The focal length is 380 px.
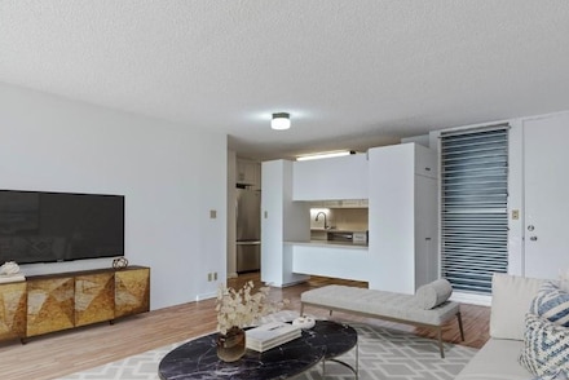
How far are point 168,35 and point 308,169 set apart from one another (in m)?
4.44

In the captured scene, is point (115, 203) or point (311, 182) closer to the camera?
point (115, 203)

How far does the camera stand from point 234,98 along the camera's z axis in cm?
412

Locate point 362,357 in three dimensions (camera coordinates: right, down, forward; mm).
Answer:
(662, 1439, 3226)

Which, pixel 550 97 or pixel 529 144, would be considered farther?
pixel 529 144

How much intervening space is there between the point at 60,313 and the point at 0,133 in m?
1.84

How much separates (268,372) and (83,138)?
3.46 m

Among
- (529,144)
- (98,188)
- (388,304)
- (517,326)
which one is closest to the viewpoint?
(517,326)

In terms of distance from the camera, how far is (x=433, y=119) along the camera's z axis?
5.28 m

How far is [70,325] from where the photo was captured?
142 inches

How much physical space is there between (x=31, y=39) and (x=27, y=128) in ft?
4.57

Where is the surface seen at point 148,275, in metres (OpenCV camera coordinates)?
(-1.61, 1.02, 4.32)

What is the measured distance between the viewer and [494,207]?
17.8 ft

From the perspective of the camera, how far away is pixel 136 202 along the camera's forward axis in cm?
466

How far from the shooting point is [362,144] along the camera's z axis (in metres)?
7.01

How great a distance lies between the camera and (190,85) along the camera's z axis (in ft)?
12.1

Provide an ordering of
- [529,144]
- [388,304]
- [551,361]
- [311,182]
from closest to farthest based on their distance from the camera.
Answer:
[551,361] < [388,304] < [529,144] < [311,182]

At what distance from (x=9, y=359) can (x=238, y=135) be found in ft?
13.3

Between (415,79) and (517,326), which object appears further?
(415,79)

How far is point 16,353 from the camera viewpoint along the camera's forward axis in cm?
312

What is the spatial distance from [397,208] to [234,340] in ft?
12.5

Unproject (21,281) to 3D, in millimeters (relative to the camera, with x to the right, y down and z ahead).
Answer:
(-2439, 844, 3312)

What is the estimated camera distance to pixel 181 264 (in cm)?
514
